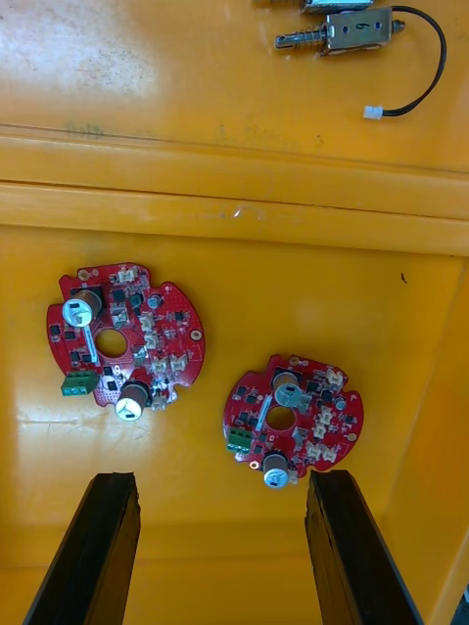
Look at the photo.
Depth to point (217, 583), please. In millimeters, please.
301 mm
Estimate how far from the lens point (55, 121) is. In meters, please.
0.182 m
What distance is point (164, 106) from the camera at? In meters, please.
0.186 m
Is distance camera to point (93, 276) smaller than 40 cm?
yes
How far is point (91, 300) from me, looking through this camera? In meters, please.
0.201 m
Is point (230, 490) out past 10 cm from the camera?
yes
